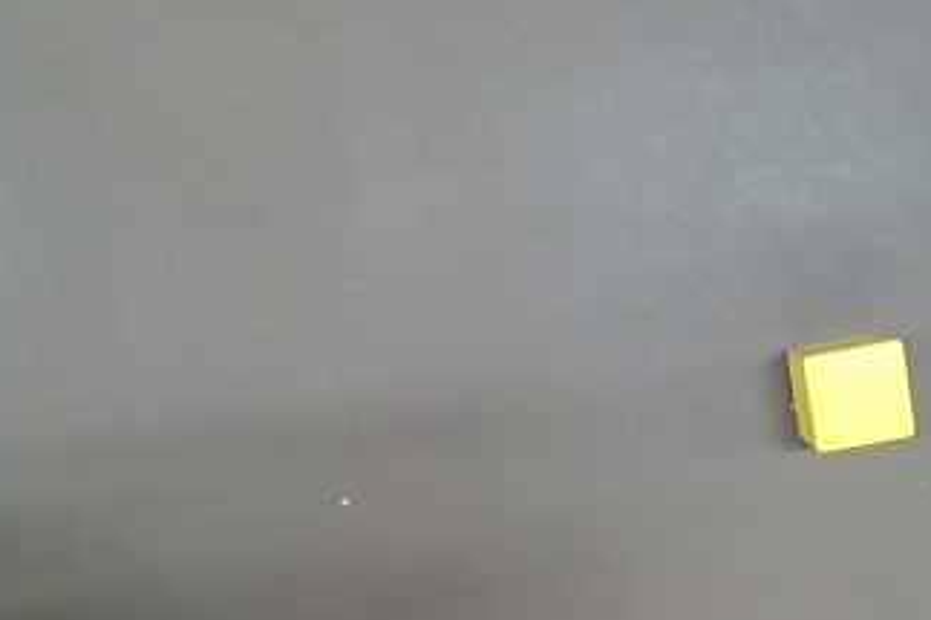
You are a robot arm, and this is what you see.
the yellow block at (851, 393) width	58 mm
